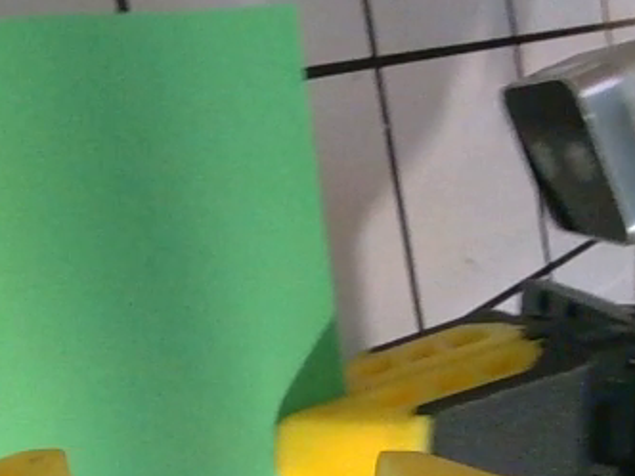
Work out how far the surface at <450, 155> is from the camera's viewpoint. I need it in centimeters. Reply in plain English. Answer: The range from the camera to the surface at <450, 155> is 29.2 centimeters.
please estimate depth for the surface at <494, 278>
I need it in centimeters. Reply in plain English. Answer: The depth of the surface at <494, 278> is 31.4 centimeters.
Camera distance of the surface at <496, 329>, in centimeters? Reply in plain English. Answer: From the lens, the surface at <496, 329> is about 20.4 centimeters away.
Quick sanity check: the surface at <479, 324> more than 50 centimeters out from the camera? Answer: nope
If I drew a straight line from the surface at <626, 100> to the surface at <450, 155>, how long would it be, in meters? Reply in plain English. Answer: In the real scene, the surface at <626, 100> and the surface at <450, 155> are separated by 0.122 meters, point to point.
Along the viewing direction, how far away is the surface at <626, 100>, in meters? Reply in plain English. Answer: In this image, the depth of the surface at <626, 100> is roughly 0.171 meters.
